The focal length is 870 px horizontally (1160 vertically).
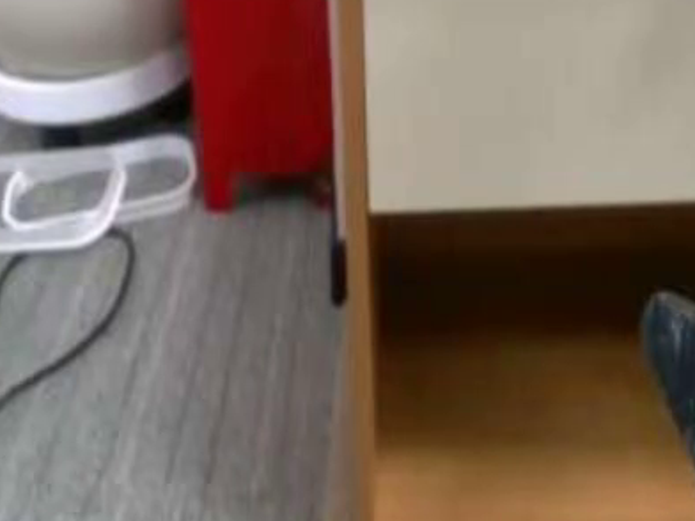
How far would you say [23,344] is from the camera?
0.907m

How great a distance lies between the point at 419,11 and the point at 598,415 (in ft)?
1.157

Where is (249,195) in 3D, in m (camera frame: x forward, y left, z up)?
(1.091, 0.126, 0.061)

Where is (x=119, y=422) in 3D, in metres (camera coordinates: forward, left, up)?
(0.821, 0.222, -0.119)

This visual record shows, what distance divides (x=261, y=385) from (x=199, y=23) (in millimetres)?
335

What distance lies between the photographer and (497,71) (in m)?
0.474

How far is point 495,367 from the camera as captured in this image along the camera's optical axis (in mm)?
754

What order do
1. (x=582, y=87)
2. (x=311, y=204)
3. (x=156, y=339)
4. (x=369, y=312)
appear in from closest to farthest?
(x=582, y=87)
(x=369, y=312)
(x=156, y=339)
(x=311, y=204)

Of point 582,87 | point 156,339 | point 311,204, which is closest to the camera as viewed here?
point 582,87

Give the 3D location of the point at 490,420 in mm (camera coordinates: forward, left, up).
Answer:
(710, -109, -96)

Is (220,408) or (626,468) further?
(220,408)

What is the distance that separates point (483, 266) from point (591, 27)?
1.313 feet

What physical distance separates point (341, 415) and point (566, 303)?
213 millimetres

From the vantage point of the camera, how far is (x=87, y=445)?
0.798 m

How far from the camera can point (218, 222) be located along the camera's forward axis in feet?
3.452

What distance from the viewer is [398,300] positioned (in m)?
0.818

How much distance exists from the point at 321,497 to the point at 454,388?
5.20 inches

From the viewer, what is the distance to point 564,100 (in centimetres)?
48.1

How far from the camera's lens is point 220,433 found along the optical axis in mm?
807

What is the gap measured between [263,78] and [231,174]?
10.3 cm

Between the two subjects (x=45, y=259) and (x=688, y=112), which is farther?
(x=45, y=259)

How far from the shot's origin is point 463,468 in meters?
0.675

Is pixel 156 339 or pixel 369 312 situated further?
pixel 156 339
